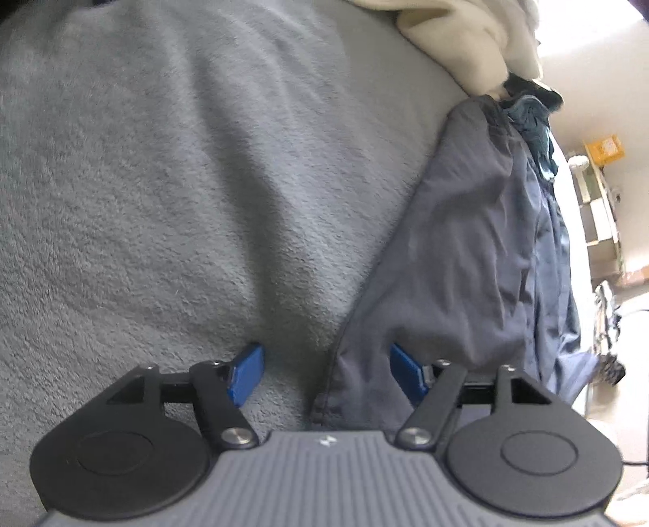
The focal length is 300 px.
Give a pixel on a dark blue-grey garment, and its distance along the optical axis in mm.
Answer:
(467, 243), 231 mm

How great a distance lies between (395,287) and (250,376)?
0.105m

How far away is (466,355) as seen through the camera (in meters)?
0.205

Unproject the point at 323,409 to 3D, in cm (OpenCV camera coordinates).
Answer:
(-0.2, 7.1, 14.6)

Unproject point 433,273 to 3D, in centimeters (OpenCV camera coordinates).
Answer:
(7.2, -0.1, 19.9)

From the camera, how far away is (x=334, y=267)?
6.46 inches

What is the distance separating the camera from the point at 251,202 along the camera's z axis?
5.67 inches

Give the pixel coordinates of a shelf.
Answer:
(600, 211)

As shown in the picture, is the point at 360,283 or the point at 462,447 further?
the point at 360,283

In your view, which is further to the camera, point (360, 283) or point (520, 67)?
point (520, 67)

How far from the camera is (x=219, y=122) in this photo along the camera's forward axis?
0.138 m

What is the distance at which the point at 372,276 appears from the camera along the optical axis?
6.88 inches

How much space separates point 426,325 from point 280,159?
135 millimetres

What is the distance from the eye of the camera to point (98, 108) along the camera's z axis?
3.92 inches

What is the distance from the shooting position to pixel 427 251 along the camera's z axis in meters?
0.200

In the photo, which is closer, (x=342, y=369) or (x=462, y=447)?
(x=462, y=447)

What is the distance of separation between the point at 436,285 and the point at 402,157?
0.098 metres

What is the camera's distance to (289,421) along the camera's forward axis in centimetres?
13.8

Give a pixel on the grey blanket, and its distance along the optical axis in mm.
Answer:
(162,183), 120 mm

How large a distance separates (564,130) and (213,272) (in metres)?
2.238
